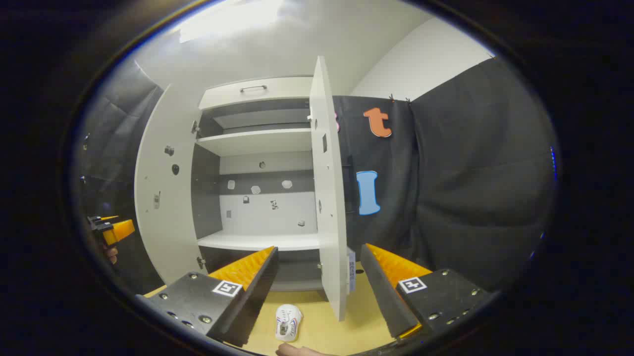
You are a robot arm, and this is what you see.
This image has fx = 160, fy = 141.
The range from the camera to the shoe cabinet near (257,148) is 69.6 cm.
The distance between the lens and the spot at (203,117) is 50.3 cm.
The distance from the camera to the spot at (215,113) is 54.9 cm.
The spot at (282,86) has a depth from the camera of 55.1 cm.
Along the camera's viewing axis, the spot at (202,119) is 49.9 cm out.
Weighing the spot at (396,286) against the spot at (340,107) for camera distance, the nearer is the spot at (396,286).
